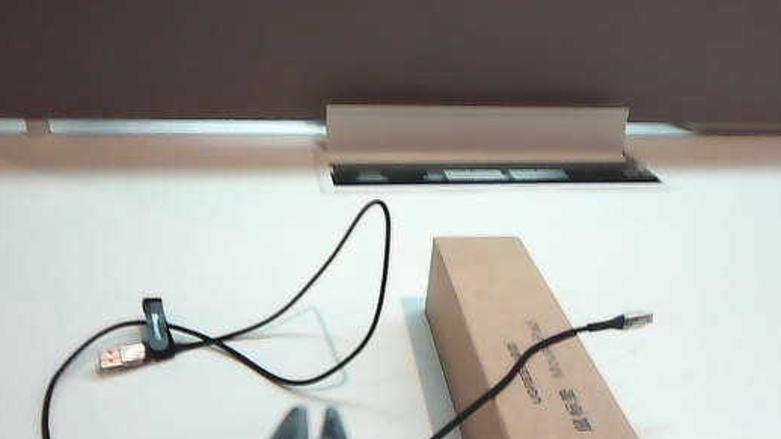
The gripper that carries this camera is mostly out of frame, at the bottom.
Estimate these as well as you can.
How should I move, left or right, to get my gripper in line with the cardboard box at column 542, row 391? Right.
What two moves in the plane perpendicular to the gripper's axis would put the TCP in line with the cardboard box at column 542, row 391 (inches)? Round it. Right by 4in and down by 8in.
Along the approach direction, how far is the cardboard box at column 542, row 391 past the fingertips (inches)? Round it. 8in.
